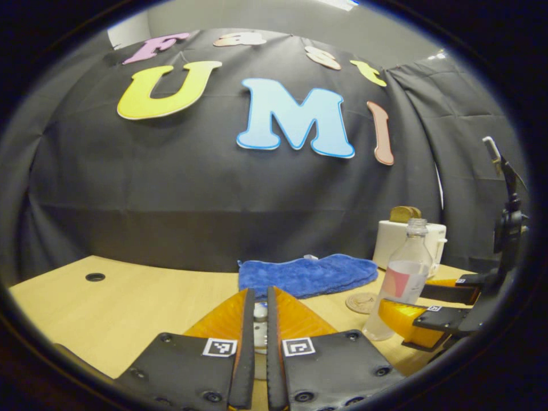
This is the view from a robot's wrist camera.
Please tell me the depth of the round coaster at <362, 302> as seen from the camera. Measure in cm. Reply in plain English.
=> 28.8 cm, roughly.
what is distance of the lid at <260, 315> to the camera
Measure in cm. Reply in plain English.
=> It's about 8.7 cm away.
Give the depth of point <155, 104> relative to the camera. Measure in cm. Reply in plain English.
=> 36.9 cm.
hey which is further back, point <369, 327> or point <385, 241>
Reply in plain English.
=> It's point <385, 241>.
How far is point <258, 103> from me, looking through this camera? Measure in cm. Reply in plain English.
=> Estimated at 48.0 cm.
Where along the depth axis is point <260, 212>, counting from the camera? Measure in cm. Reply in plain English.
=> The depth is 48.1 cm.
Are the camera and point <198, 105> separated by more than 20 cm?
=> yes
What depth would a depth sensor at the camera report for point <307, 339>? Measure in cm. Reply in plain English.
=> 6.0 cm.
